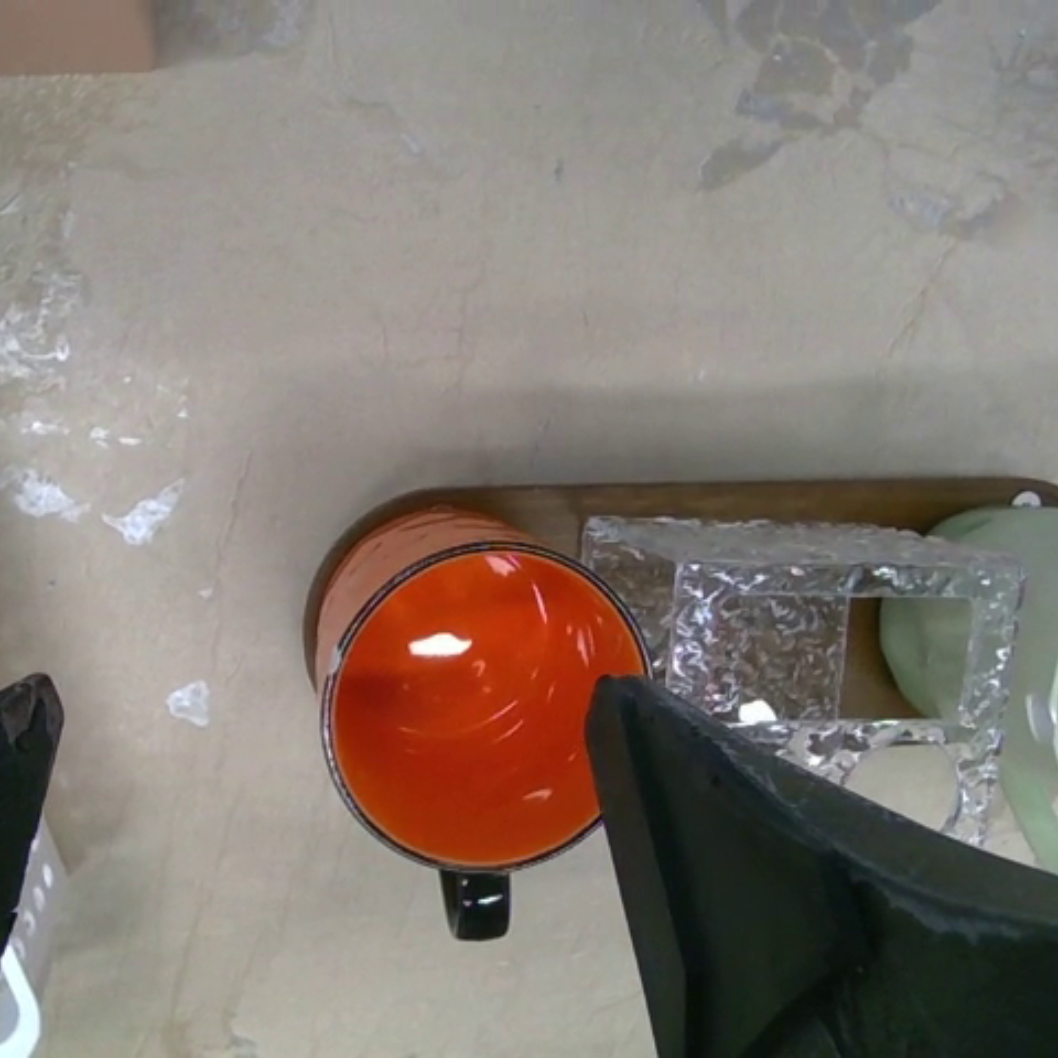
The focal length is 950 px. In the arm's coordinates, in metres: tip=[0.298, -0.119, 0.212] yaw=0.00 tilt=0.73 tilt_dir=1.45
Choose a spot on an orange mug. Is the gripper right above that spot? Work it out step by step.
Orange mug: at (472, 629)
Where the gripper would land: (308, 547)
Error right in the picture ≈ 0.054 m
Error up in the picture ≈ -0.024 m
Picture right, in the arm's axes = (cos(yaw), sin(yaw)) = (cos(0.00), sin(0.00)) = (1.000, 0.000)
Picture up, in the arm's axes = (-sin(yaw), cos(yaw)) = (0.000, 1.000)
Move = error right × picture right + error up × picture up = 0.054 × (1.000, 0.000) + (-0.024) × (0.000, 1.000) = (0.054, -0.024) m
New position = tip + move = (0.298, -0.119) + (0.054, -0.024) = (0.352, -0.143) m
Length of the move = √(0.054² + (-0.024)²) = 0.059 m
Lined up (within 0.02 m)? 0.059 ≥ 0.02, so no
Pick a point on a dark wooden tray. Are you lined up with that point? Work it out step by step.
Dark wooden tray: at (882, 501)
Where the gripper would land: (308, 547)
Error right in the picture ≈ 0.205 m
Error up in the picture ≈ 0.018 m
Picture right, in the arm's axes = (cos(yaw), sin(yaw)) = (cos(0.00), sin(0.00)) = (1.000, 0.000)
Picture up, in the arm's axes = (-sin(yaw), cos(yaw)) = (0.000, 1.000)
Move = error right × picture right + error up × picture up = 0.205 × (1.000, 0.000) + 0.018 × (0.000, 1.000) = (0.205, 0.018) m
New position = tip + move = (0.298, -0.119) + (0.205, 0.018) = (0.503, -0.101) m
Length of the move = √(0.205² + 0.018²) = 0.206 m
Lined up (within 0.02 m)? 0.206 ≥ 0.02, so no
